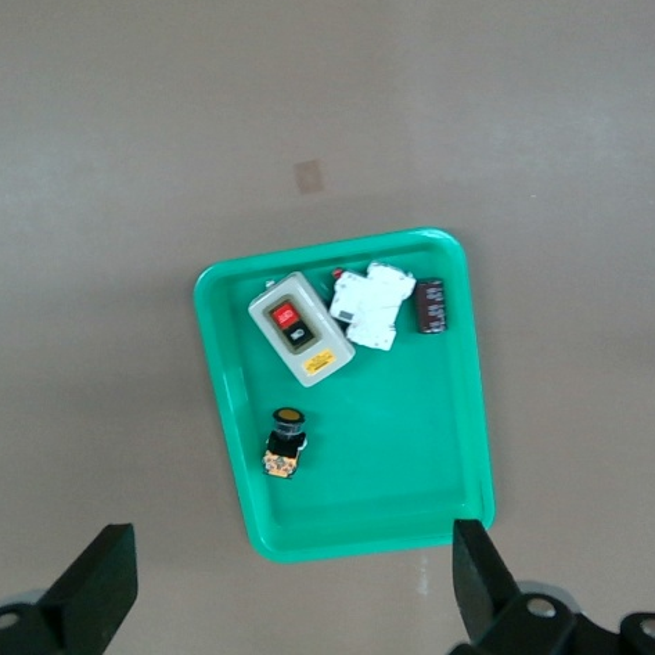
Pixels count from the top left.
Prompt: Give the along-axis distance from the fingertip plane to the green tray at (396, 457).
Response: 0.405 m ahead.

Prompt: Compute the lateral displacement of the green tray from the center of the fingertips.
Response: Close to 0.080 m to the right.

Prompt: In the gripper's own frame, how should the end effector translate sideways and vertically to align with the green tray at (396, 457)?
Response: It's 0.080 m to the right and 0.112 m down.

